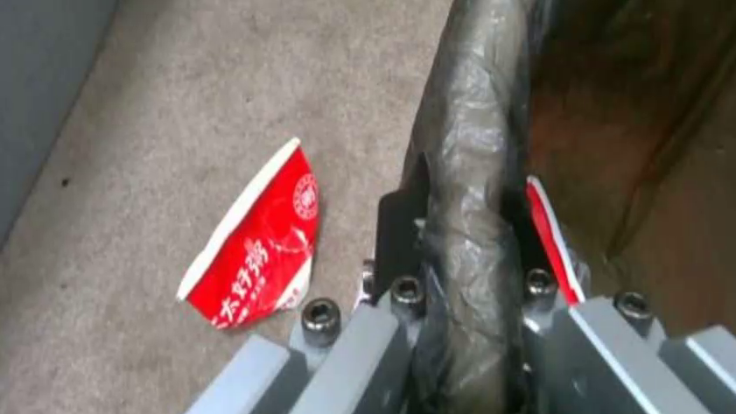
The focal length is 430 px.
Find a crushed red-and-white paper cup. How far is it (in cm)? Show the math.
Position in the image: (250, 273)
Opposite edges: (226, 212), (310, 270)
Apparent span = √((310 - 226)² + (270 - 212)²) = 102 px
True span ≈ 10.0 cm
Depth = focal length · true span / apparent span = 430 · 10.0 / 102 = 42.2 cm
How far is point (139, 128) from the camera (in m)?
0.58
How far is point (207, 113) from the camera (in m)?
0.59
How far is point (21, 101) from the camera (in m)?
0.49
